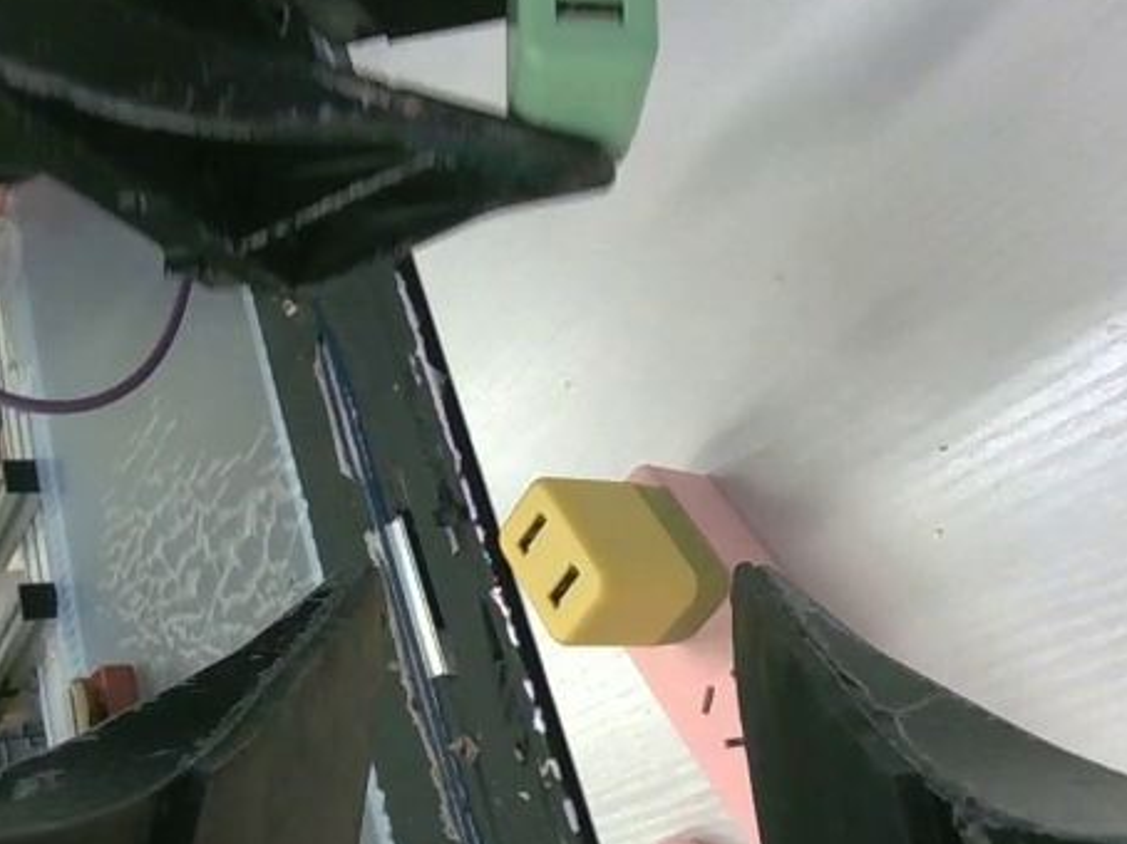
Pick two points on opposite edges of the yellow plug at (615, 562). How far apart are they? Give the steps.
Physical size ≈ 4.3 cm
Opposite edges: (615, 482), (615, 644)
Size in pixels = 644 − 482 = 162 px
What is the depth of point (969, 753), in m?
0.082
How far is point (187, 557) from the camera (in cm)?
61.5
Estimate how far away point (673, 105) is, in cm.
33.5
